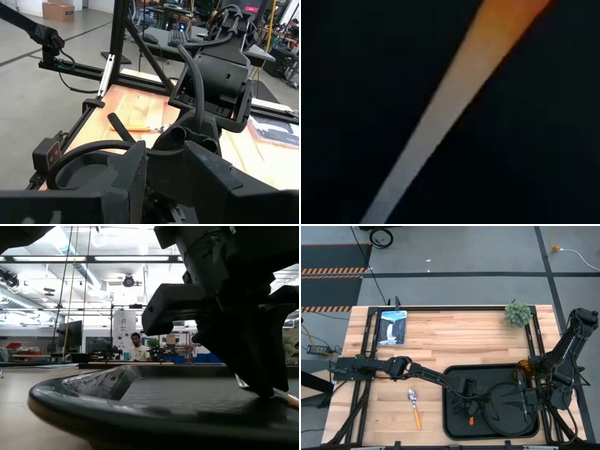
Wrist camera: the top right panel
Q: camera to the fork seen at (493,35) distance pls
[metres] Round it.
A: 0.10 m
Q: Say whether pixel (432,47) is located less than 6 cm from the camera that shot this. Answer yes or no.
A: no
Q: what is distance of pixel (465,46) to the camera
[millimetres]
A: 101 mm
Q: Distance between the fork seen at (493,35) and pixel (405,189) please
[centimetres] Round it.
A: 4 cm
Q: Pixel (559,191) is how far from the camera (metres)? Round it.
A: 0.10 m
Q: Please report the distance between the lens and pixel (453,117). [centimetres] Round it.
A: 10 cm
